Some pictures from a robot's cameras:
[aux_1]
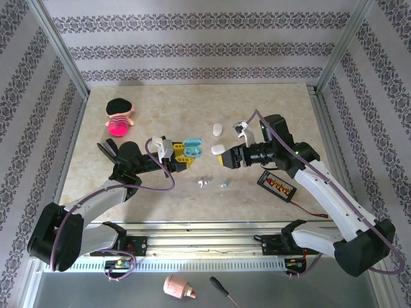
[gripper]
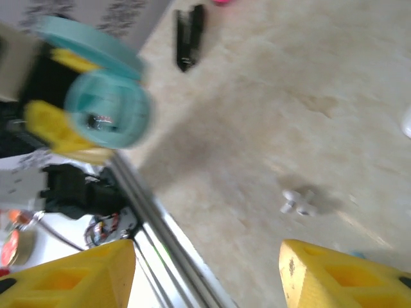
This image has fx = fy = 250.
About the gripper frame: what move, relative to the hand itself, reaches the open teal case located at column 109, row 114 left 0.051 m; up 0.035 m; forward 0.060 m
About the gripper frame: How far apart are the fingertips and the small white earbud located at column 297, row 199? 0.243 m
